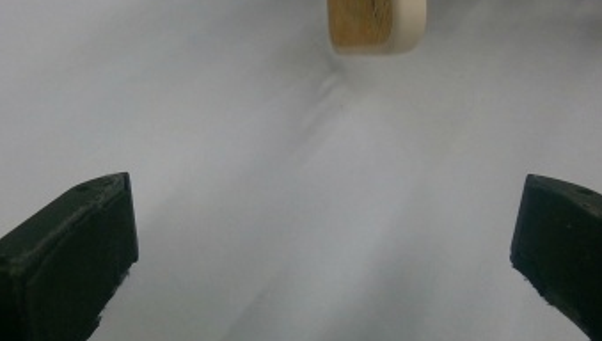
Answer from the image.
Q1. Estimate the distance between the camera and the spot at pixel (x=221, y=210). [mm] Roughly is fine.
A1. 160 millimetres

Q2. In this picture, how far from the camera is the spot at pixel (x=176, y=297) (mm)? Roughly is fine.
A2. 138 millimetres

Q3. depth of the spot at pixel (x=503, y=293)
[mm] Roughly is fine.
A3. 146 millimetres

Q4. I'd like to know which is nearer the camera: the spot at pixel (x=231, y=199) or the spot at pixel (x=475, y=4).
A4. The spot at pixel (x=231, y=199)

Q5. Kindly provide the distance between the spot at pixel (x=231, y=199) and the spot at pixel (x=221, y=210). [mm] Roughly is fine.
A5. 7 millimetres

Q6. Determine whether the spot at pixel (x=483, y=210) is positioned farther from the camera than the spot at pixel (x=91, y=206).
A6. Yes

